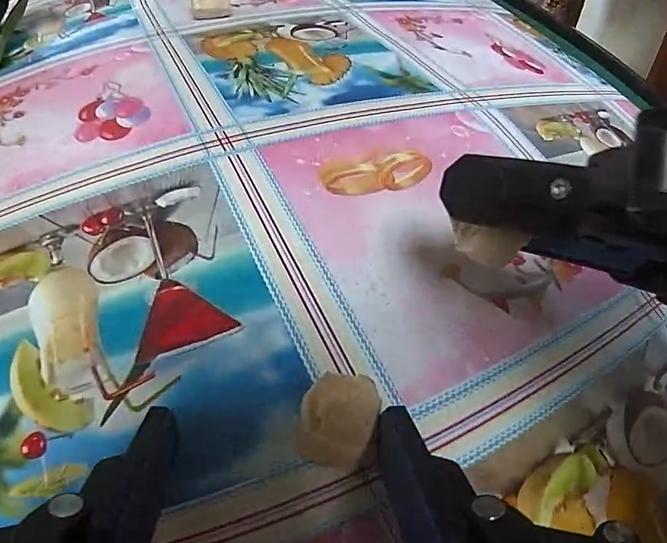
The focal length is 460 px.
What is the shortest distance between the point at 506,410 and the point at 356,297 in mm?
63

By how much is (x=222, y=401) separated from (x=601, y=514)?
0.129 meters

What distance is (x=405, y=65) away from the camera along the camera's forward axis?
272 millimetres

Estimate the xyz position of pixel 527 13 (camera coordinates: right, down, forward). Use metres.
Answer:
(0.211, -0.270, 0.402)

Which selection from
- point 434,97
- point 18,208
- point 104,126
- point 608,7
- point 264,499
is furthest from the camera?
point 608,7

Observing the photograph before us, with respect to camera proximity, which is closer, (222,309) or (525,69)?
(222,309)

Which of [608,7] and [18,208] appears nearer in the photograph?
[18,208]

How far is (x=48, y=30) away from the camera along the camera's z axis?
0.946 ft

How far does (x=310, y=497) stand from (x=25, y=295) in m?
0.122

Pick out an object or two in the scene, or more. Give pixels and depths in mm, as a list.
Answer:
- pale chunk (487, 245): 125 mm

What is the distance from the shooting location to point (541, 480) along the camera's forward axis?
4.88 inches

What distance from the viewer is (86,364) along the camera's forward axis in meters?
0.129

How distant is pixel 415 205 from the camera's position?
190 millimetres

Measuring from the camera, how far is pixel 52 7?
1.006 ft

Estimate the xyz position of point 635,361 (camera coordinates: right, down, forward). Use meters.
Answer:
(0.124, 0.033, 0.156)

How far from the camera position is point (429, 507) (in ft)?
0.258

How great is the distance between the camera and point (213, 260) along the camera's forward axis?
160mm

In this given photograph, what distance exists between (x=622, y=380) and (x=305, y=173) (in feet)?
0.505
